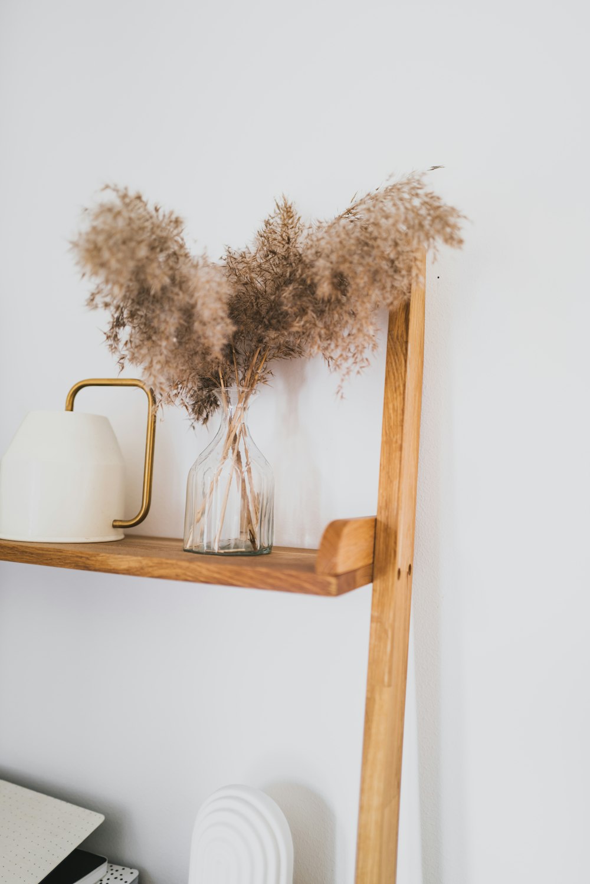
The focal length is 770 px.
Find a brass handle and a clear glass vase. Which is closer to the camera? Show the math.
Brass handle: at (147, 441), depth ≈ 91.4 cm
Clear glass vase: at (230, 488), depth ≈ 80.2 cm
Comparison: 80.2 < 91.4
Answer: clear glass vase
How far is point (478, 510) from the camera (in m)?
0.811
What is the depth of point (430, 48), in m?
0.871
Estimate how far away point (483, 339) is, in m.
0.823
